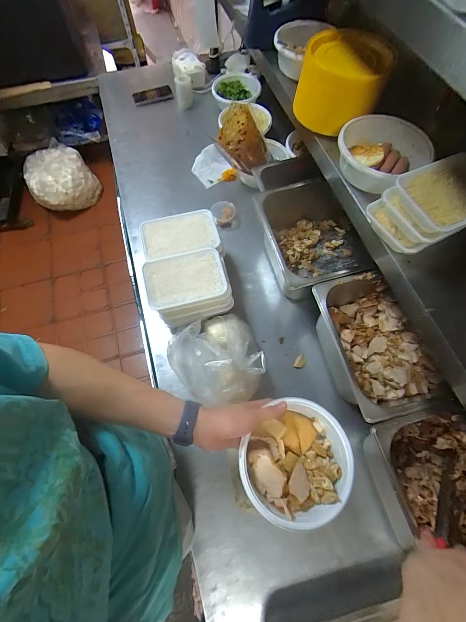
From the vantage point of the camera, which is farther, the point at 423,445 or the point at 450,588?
the point at 423,445

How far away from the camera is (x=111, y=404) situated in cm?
36.1

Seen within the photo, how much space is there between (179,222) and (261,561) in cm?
69.8

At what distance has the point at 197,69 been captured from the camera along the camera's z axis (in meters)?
1.050

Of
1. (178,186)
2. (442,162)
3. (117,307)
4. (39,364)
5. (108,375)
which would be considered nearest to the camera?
(39,364)

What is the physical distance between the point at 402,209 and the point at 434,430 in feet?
1.309

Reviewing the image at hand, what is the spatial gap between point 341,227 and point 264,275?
275 millimetres

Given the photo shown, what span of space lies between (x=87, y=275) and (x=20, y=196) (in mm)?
763

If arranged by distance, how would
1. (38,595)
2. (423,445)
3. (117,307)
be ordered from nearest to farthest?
1. (38,595)
2. (423,445)
3. (117,307)

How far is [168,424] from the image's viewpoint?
0.374 m

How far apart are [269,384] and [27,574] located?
1.755 feet

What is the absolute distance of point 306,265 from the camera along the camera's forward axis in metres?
0.740

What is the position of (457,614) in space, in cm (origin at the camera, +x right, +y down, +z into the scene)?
(21.8, 29.4, 26.5)

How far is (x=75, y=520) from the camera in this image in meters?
0.246

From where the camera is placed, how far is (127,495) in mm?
343

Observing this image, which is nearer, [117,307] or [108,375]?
[108,375]

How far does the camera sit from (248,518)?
52.6 centimetres

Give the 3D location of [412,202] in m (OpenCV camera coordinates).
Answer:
(0.276, -0.167, 0.421)

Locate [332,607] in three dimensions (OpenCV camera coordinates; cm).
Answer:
(17.3, 51.8, 47.9)

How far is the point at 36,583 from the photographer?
19.2 cm

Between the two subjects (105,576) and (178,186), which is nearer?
(105,576)

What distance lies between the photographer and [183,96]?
3.538 ft

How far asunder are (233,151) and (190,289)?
0.439 meters
